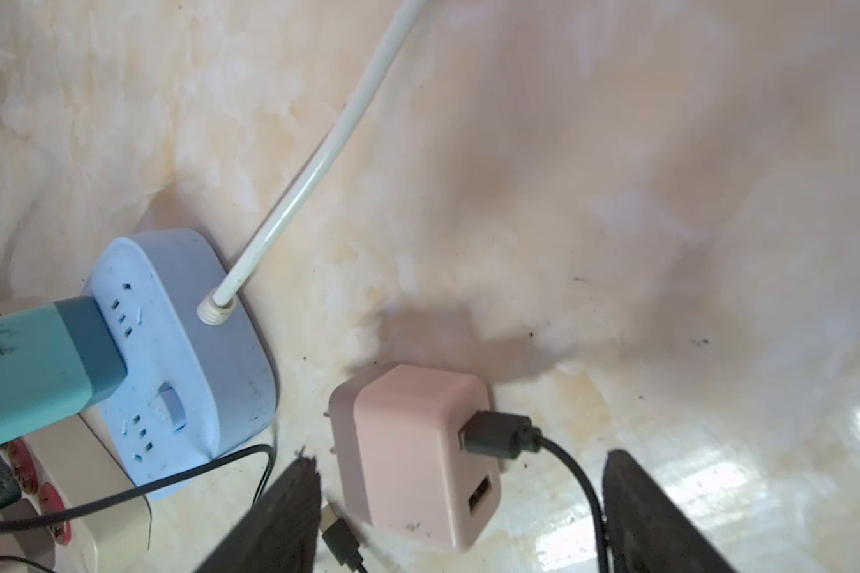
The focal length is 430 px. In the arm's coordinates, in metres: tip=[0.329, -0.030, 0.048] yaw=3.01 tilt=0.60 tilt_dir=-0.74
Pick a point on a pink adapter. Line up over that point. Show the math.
Pink adapter: at (416, 450)
Where the gripper would land: (505, 429)
Error right in the image ≈ -0.024 m
Error up in the image ≈ -0.009 m
Image right, in the arm's axes = (cos(yaw), sin(yaw)) = (cos(3.01), sin(3.01)) = (-0.991, 0.131)
Image up, in the arm's axes = (-sin(yaw), cos(yaw)) = (-0.131, -0.991)
Move = error right × image right + error up × image up = -0.024 × (-0.991, 0.131) + (-0.009) × (-0.131, -0.991) = (0.025, 0.006) m
Target = tip + move = (0.329, -0.030) + (0.025, 0.006) = (0.354, -0.024) m
Length of the move = √(0.025² + 0.006²) = 0.026 m
Lined up before the move (within 0.02 m)? 0.026 ≥ 0.02, so no
